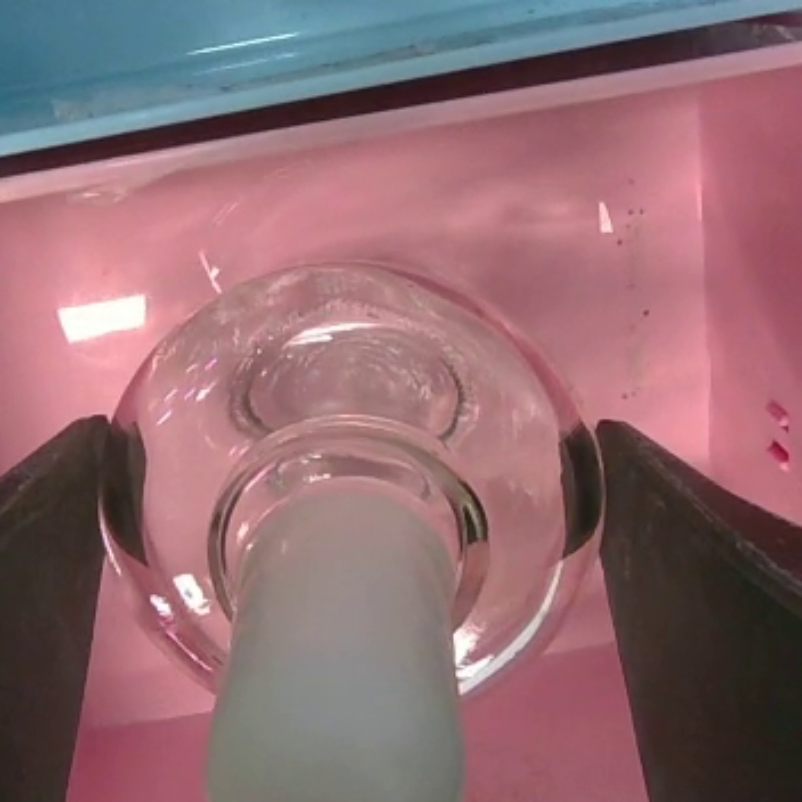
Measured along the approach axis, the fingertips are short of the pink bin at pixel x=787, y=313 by 1.7 centimeters.
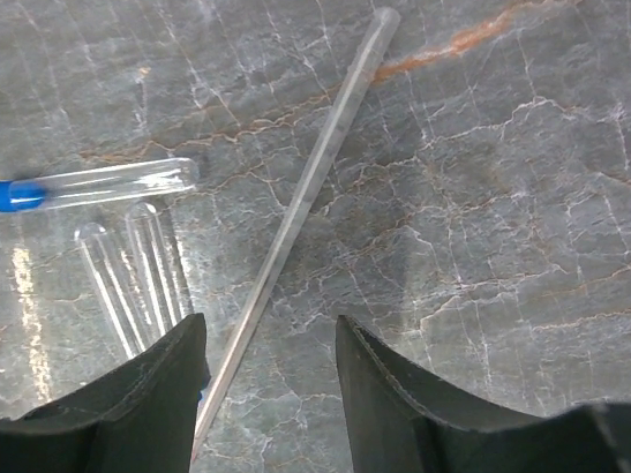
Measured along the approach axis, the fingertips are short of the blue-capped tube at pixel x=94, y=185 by 6.0 centimeters.
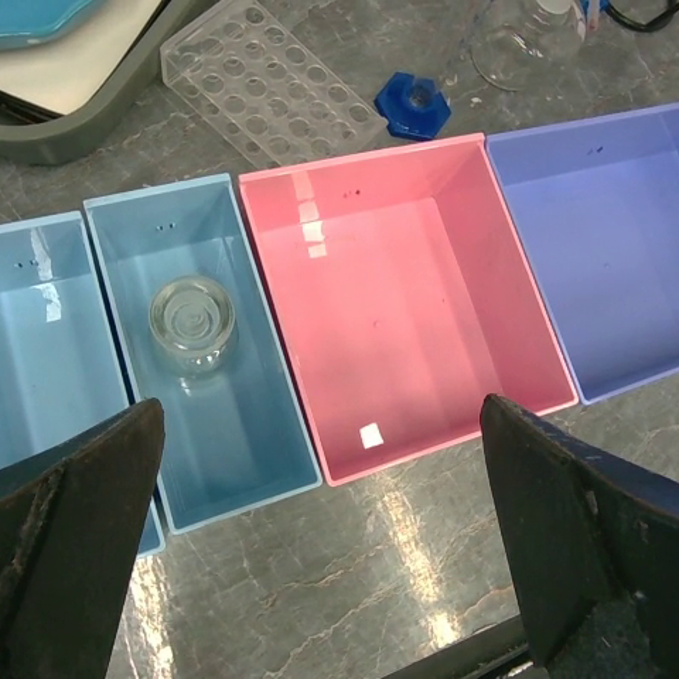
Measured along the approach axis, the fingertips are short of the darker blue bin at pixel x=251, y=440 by 8.6 centimeters.
